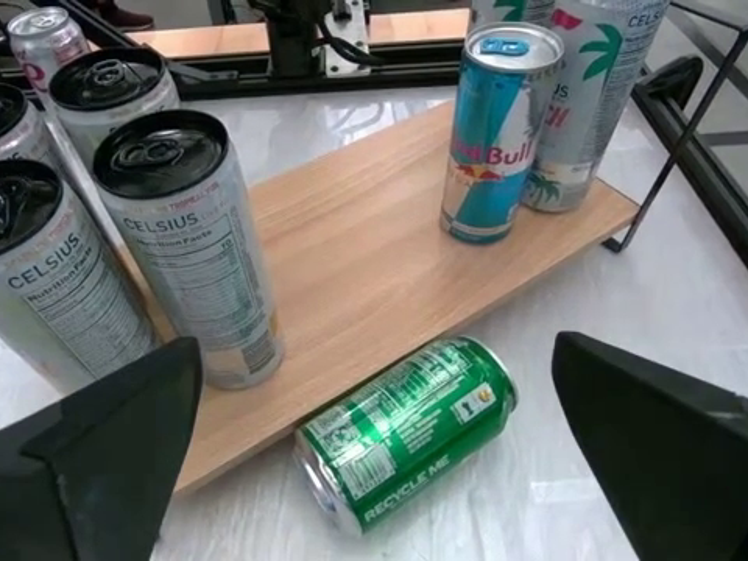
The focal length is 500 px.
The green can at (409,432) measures 6.2 centimeters across.
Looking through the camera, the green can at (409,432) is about 25.8 centimeters away.
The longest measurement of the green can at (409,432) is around 12.4 centimeters.
